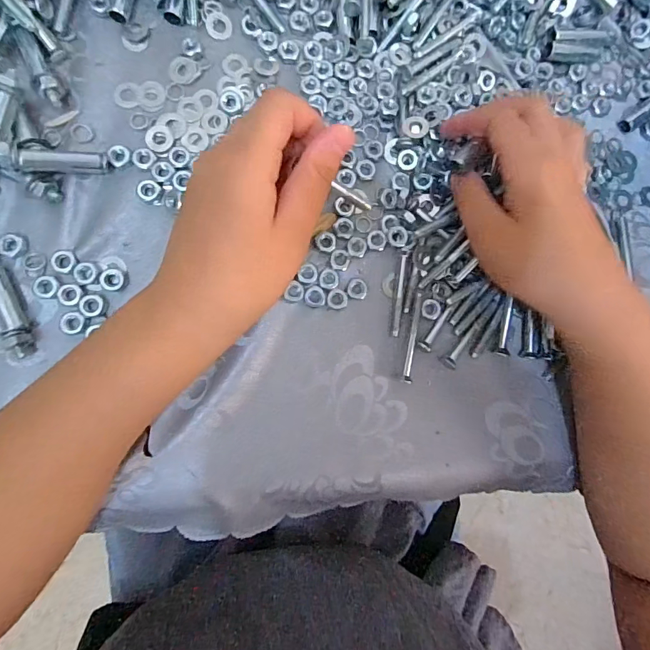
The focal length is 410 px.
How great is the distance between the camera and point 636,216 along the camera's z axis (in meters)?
0.286

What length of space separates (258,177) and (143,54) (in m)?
0.160

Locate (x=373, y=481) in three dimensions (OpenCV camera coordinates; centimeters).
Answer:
(3.0, 9.7, 26.2)

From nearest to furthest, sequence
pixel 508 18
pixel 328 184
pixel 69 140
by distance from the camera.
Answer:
pixel 328 184
pixel 69 140
pixel 508 18

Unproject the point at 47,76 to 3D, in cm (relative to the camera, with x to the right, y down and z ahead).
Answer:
(-16.1, -14.5, 23.5)

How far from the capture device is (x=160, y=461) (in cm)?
24.6

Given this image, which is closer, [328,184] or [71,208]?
[328,184]

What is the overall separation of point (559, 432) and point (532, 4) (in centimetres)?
29.7

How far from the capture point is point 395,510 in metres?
0.393

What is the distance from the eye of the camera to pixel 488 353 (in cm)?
26.7

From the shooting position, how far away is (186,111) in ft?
0.831

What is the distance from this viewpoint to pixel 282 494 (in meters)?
0.256

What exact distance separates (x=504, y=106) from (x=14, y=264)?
0.958 ft

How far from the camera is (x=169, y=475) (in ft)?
0.815

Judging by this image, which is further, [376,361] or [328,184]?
[376,361]

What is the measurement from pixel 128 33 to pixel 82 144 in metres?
0.079

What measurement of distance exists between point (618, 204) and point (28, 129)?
39.0 centimetres

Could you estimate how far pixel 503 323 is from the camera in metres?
0.262

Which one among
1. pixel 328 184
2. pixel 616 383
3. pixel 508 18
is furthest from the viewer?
pixel 508 18

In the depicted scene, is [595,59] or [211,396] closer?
[211,396]

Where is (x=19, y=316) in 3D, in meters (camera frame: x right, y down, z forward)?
(-0.170, -0.005, 0.235)

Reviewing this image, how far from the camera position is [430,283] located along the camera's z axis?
263 mm

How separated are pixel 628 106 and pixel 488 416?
0.251 meters
